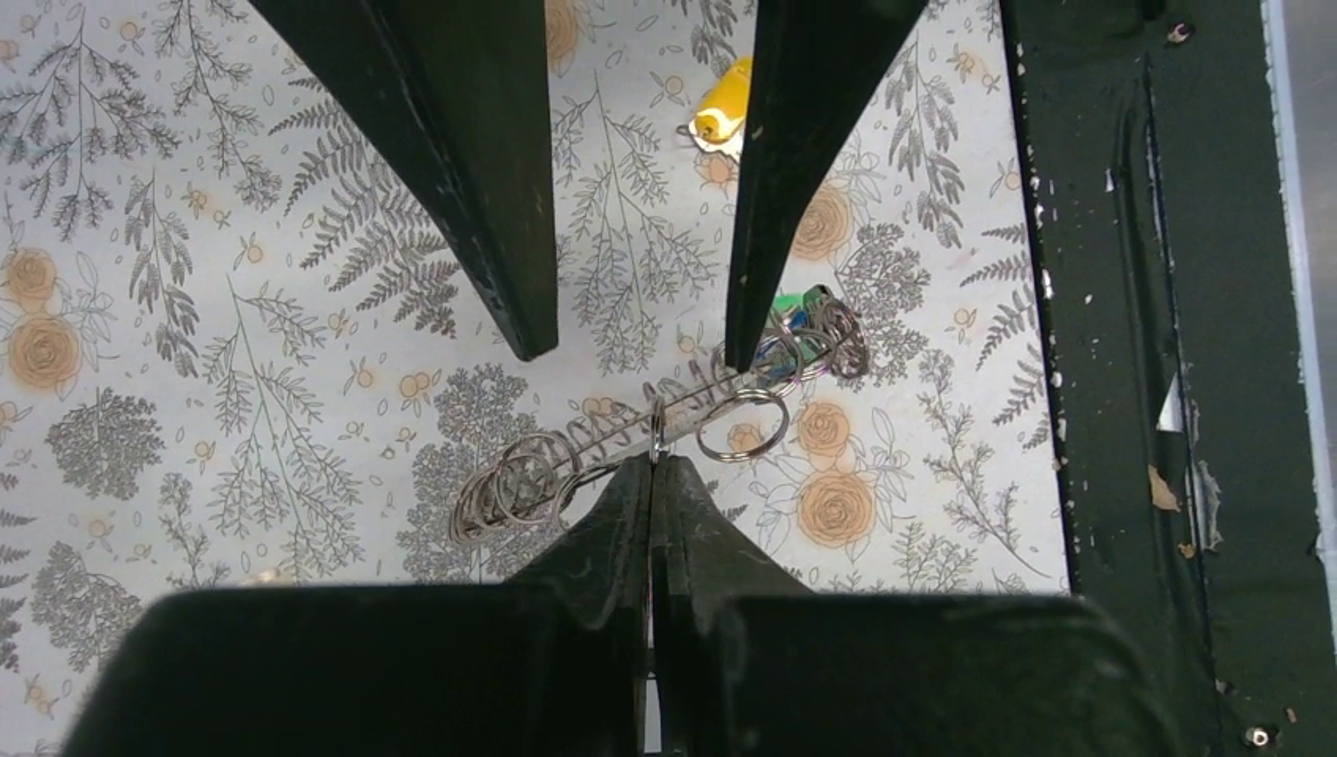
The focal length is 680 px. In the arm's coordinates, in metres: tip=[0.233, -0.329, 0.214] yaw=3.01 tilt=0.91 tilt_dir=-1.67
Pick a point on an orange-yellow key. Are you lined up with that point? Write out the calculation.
Orange-yellow key: at (721, 114)
Going straight down, the gripper lands at: (685, 435)
Error right in the picture ≈ 0.018 m
Error up in the picture ≈ 0.161 m
Picture right, in the arm's axes = (cos(yaw), sin(yaw)) = (cos(3.01), sin(3.01)) = (-0.991, 0.131)
Picture up, in the arm's axes = (-sin(yaw), cos(yaw)) = (-0.131, -0.991)
Move = error right × picture right + error up × picture up = 0.018 × (-0.991, 0.131) + 0.161 × (-0.131, -0.991) = (-0.039, -0.157) m
New position = tip + move = (0.233, -0.329) + (-0.039, -0.157) = (0.194, -0.486) m
Distance to move = √((-0.039)² + (-0.157)²) = 0.162 m
Lined up (within 0.02 m)? 0.162 ≥ 0.02, so no
